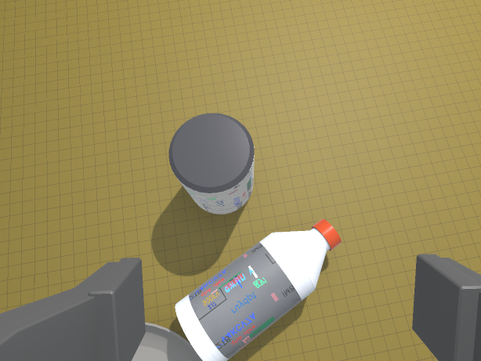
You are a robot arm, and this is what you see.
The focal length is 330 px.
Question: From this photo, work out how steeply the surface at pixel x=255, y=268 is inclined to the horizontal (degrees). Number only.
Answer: 27

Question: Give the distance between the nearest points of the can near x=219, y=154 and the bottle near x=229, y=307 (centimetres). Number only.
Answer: 4.5

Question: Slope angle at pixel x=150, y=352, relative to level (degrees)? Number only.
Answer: 0

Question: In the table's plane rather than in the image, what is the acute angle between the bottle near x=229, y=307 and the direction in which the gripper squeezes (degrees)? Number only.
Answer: 35

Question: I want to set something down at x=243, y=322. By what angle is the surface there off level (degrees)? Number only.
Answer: 25

